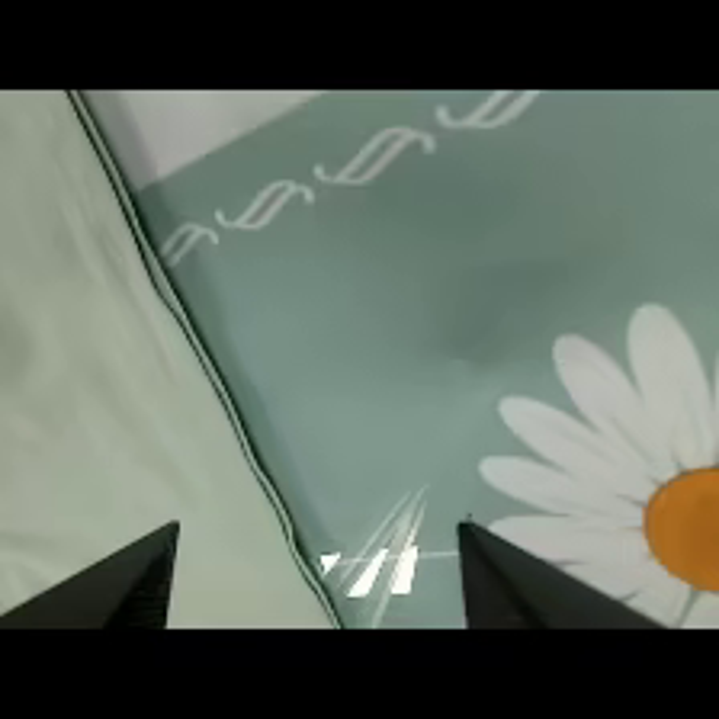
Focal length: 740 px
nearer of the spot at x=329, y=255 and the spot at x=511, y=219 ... the spot at x=511, y=219
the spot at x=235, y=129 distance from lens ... 8 inches
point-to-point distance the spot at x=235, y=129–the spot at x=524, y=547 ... 6 inches
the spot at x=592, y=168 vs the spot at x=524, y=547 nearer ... the spot at x=592, y=168
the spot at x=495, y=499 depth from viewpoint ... 9 inches
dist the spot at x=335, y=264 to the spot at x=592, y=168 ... 3 inches
